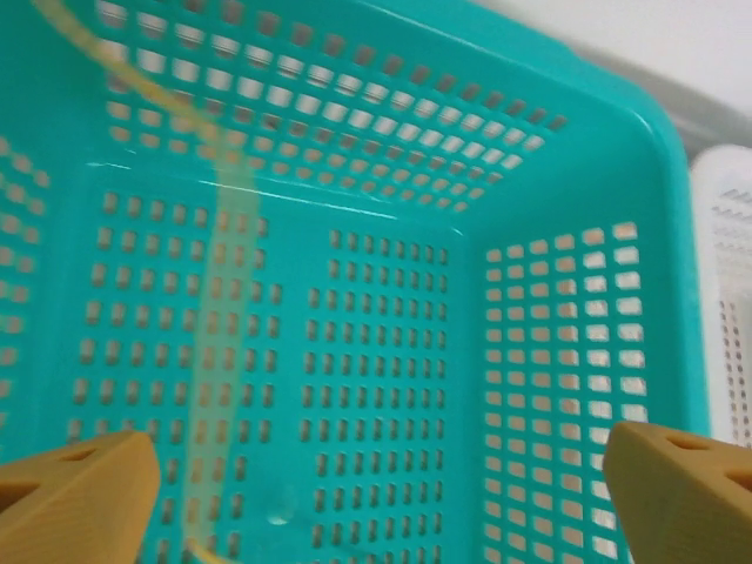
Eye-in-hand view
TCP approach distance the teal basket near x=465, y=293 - 15.4cm.
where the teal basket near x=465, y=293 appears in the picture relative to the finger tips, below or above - Above.
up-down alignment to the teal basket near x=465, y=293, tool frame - Down by 4.6cm.
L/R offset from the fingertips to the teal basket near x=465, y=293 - Right by 5.0cm.
